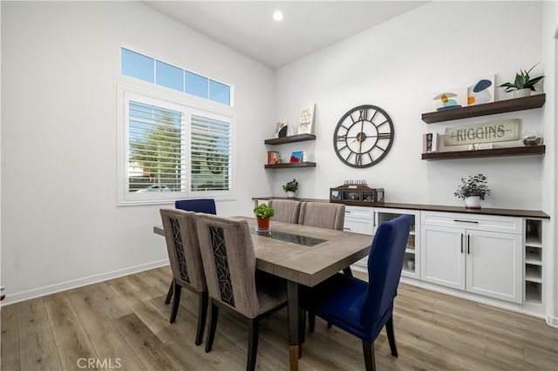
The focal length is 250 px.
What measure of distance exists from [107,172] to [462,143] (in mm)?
4224

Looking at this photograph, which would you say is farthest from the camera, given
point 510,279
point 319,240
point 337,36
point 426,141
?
point 337,36

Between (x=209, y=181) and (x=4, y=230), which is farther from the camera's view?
(x=209, y=181)

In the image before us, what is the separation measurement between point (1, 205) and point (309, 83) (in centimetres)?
431

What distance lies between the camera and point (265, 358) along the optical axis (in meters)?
1.70

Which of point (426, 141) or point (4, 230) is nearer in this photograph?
point (4, 230)

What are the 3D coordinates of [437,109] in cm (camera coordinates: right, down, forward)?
(193, -93, 306)

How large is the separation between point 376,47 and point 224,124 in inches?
103

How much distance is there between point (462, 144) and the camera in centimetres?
297

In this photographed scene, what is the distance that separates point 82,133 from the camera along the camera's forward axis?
111 inches

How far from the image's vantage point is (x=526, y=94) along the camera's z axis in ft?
8.11

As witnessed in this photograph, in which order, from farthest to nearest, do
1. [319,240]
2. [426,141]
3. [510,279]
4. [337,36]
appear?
[337,36] → [426,141] → [510,279] → [319,240]

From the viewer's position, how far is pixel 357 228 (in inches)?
132

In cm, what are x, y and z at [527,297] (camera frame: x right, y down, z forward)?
(232, 105, 235)

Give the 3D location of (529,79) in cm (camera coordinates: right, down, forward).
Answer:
(256, -108, 257)

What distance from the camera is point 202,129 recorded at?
398cm

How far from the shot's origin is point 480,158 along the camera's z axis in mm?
2822

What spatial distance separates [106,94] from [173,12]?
149 centimetres

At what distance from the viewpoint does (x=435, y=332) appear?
2000mm

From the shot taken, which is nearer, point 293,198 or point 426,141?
point 426,141

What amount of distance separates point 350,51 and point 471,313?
3.72 m

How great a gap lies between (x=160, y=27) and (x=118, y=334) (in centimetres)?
368

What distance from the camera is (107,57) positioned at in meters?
2.99
